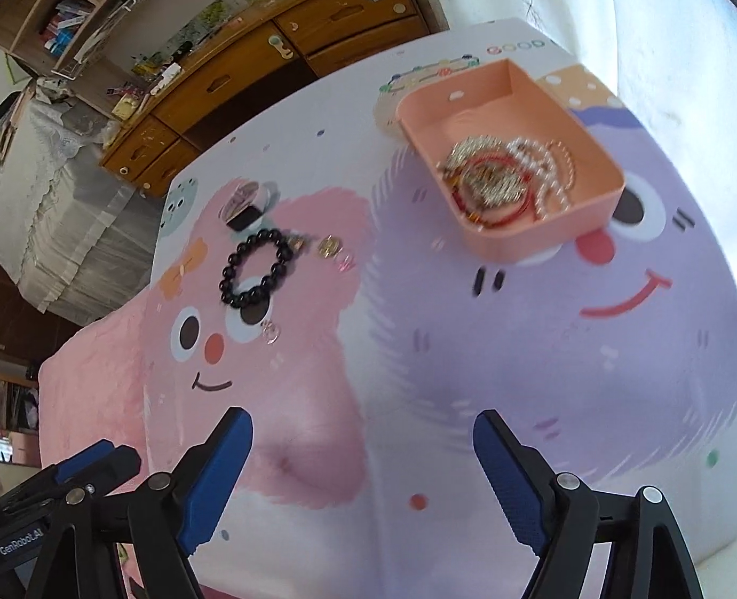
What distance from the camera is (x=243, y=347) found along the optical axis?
0.315 meters

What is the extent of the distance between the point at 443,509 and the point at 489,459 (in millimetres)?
136

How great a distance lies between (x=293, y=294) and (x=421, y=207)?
0.143 metres

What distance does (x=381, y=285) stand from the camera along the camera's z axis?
0.892ft

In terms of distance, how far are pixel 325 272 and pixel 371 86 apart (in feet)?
0.920

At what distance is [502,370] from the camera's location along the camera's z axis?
0.212 m

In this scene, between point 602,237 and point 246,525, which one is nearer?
point 602,237

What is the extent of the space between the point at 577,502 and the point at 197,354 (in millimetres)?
383

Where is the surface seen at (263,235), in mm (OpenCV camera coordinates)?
(-112, -70, 338)

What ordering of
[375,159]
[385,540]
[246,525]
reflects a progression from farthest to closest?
[375,159] > [246,525] > [385,540]

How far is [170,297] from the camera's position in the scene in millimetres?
408

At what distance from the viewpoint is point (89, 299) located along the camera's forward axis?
1.446 m

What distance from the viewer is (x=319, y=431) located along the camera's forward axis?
25.2 cm

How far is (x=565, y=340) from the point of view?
200mm

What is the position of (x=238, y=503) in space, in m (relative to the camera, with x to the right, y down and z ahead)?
(-0.128, 0.199, 0.262)

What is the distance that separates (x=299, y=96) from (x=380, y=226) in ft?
1.051

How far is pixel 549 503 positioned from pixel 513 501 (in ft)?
0.051

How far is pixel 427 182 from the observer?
0.945 feet

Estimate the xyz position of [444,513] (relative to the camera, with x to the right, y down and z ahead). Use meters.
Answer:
(0.056, 0.149, 0.193)

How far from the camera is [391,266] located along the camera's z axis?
27.4cm

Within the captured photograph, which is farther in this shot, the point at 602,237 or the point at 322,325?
the point at 322,325

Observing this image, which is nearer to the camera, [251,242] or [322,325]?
[322,325]

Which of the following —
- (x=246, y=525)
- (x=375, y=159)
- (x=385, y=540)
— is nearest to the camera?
(x=385, y=540)
